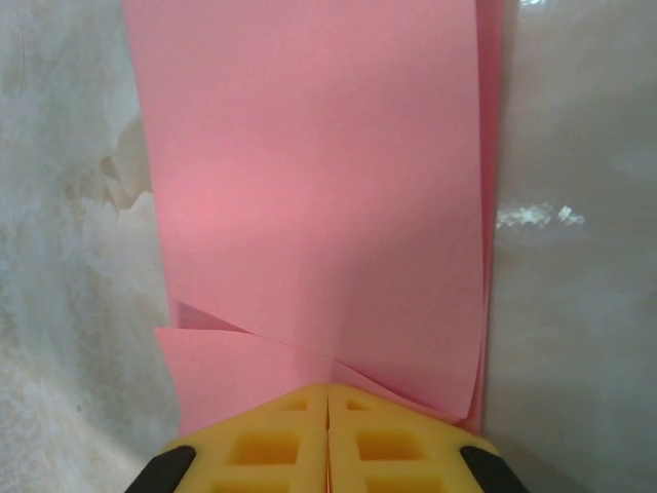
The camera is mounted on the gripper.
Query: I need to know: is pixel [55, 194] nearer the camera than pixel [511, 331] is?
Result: No
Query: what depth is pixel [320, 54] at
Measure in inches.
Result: Approx. 3.3 inches
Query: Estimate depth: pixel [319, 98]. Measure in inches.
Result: Approx. 3.3 inches
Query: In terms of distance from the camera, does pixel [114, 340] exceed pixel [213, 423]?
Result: Yes
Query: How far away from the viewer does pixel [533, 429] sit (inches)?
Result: Approx. 2.7 inches
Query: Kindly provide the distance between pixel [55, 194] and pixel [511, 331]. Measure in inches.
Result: Approx. 7.4 inches
